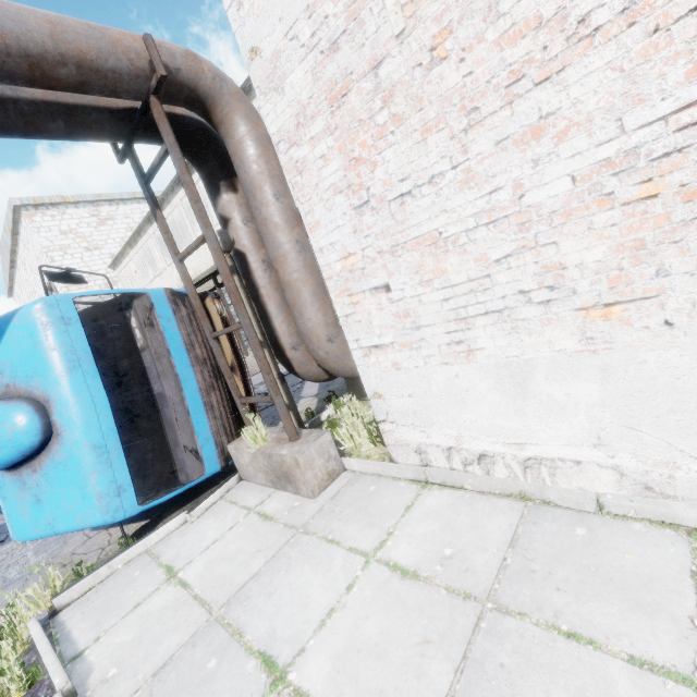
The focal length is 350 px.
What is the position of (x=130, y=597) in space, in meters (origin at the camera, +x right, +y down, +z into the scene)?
(-2.24, 2.56, 3.58)

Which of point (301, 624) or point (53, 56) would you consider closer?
point (301, 624)

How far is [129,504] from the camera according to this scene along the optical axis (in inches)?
166

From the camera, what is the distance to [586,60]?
6.32ft

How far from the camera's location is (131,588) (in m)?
3.71

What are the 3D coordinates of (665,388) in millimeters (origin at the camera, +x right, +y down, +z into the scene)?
(2035, 255, 2234)

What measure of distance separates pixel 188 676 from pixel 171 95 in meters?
5.41

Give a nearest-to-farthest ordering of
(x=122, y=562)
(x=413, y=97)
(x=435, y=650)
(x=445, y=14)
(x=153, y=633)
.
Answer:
1. (x=435, y=650)
2. (x=445, y=14)
3. (x=413, y=97)
4. (x=153, y=633)
5. (x=122, y=562)

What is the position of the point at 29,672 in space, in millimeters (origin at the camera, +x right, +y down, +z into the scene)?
(-2673, 2718, 2924)

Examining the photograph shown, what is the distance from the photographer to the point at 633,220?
204 cm

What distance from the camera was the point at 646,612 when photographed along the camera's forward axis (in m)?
1.90

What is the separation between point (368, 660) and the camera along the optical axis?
2170 millimetres

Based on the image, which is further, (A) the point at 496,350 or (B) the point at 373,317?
(B) the point at 373,317

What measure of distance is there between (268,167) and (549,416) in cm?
420

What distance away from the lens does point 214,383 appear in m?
5.50

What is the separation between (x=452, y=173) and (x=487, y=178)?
264mm

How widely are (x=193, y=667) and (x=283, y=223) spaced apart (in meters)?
4.42

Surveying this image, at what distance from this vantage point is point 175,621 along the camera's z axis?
3045 mm

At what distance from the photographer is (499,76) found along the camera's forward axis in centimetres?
220

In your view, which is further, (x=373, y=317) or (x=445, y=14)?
(x=373, y=317)

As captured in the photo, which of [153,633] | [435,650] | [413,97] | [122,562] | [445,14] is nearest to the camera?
[435,650]

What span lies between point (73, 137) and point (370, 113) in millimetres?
3529

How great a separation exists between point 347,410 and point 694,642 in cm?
459
